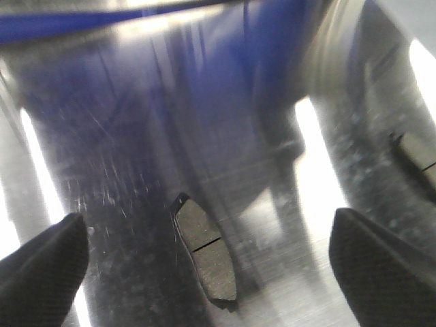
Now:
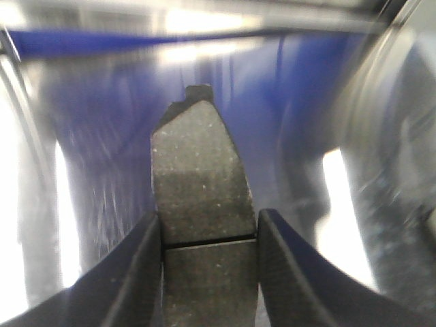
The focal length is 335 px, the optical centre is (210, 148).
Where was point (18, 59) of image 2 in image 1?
out of view
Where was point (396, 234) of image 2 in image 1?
[373, 159]
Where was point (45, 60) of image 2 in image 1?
[17, 43]
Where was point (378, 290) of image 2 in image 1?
[362, 209]
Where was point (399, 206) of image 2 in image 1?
[373, 136]
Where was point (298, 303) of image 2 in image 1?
on the gripper
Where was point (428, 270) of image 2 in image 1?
[405, 186]
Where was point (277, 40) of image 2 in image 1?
[242, 3]
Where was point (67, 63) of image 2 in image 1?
[41, 45]
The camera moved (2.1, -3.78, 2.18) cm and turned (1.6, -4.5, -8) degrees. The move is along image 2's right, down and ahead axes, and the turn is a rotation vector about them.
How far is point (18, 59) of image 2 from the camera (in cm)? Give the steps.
Same point in image 1: out of view, so can't triangulate
Depth: about 43.0 cm
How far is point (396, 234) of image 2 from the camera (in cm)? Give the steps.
Same point in image 1: (373, 159)
Lens distortion: small
Without the rotation = (373, 159) rotated by (-1.6, 4.5, 8) degrees = (403, 195)
Disparity in y = 195 - 234 = -39 px
Pixels from centre = 195 - 148 = 47 px
Depth = (focal length * move down - pixels from centre * move ahead) / disparity = (335 * (-3.78) - 47 * 2.18) / (-39) = (-1266.3 - 102.46) / (-39) = -1368.76 / (-39) = 35.1 cm
